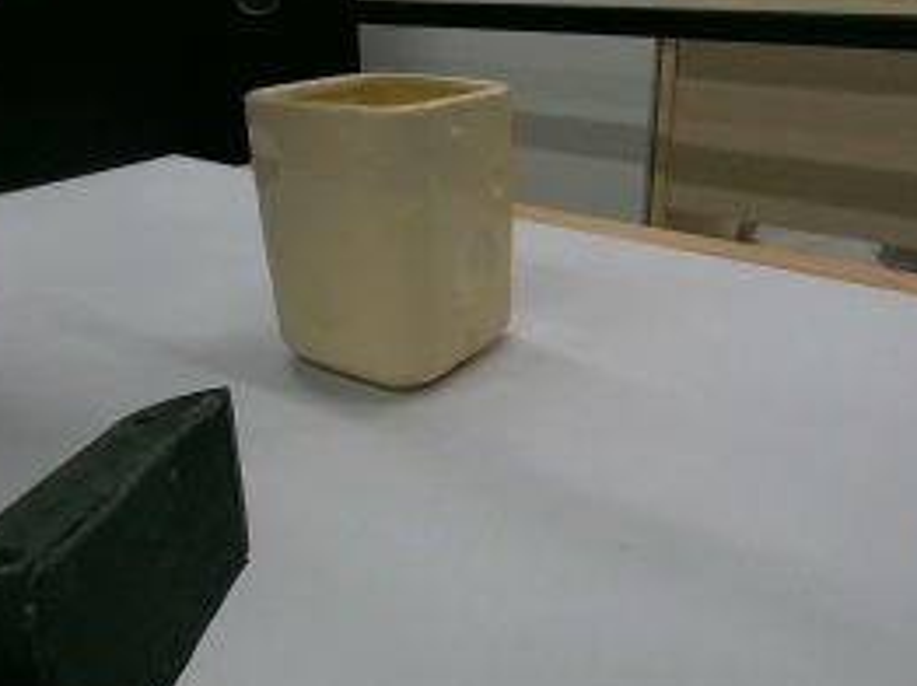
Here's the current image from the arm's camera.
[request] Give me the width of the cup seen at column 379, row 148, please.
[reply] about 96 millimetres
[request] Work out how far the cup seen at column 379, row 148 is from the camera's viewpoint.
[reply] about 252 millimetres
